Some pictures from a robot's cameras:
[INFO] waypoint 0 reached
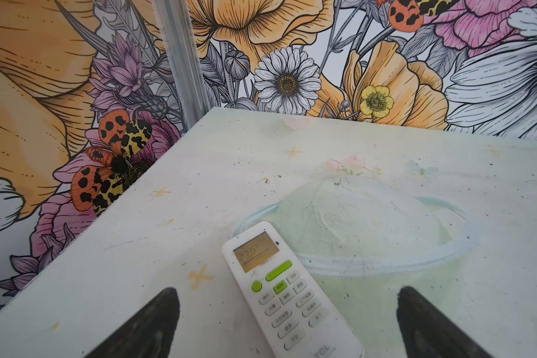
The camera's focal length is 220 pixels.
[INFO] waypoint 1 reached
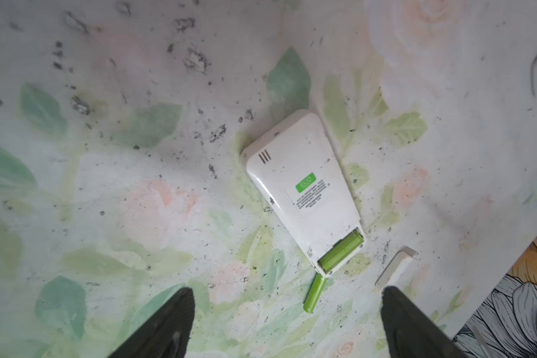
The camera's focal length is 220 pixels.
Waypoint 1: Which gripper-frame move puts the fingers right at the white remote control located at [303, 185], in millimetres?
Right by 11mm; up by 13mm; forward by 71mm
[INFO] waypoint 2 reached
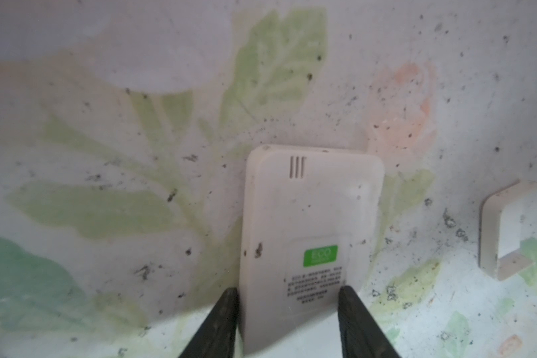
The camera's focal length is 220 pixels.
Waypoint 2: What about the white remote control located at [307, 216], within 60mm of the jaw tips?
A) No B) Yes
B
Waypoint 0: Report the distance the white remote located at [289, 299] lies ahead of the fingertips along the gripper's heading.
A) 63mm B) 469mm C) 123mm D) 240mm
A
